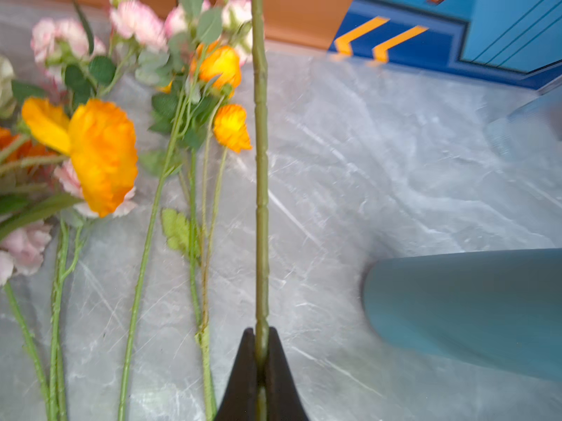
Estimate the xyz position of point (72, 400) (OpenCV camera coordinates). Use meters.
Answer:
(-0.190, 0.162, 0.201)

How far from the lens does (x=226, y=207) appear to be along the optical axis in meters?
0.296

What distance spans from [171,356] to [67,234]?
155mm

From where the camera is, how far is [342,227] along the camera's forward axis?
0.338m

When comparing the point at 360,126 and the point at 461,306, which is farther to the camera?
the point at 360,126

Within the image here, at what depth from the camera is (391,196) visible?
38.0cm

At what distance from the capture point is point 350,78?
1.417 ft

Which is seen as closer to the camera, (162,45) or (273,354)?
(273,354)

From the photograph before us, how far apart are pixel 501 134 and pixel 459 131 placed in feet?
0.344

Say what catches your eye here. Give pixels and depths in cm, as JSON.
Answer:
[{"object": "teal vase", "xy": [479, 309], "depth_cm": 19.0}]

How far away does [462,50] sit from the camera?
1.672 feet

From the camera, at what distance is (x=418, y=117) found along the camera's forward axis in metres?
0.454

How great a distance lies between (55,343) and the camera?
19.9 cm

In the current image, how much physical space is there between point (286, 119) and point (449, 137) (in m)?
0.315

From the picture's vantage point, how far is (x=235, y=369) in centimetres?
7.1

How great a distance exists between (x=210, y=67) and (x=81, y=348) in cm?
32.6

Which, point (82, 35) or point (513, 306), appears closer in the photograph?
point (513, 306)

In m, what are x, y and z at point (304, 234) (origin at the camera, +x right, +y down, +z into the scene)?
(0.029, 0.030, 0.317)
